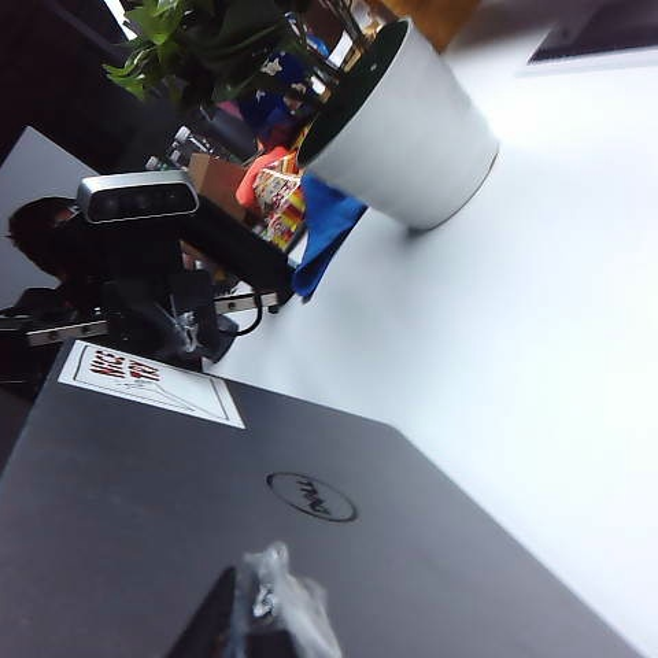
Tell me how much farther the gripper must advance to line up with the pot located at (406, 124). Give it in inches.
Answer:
Looks like 16 inches.
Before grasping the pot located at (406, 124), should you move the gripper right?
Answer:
Yes
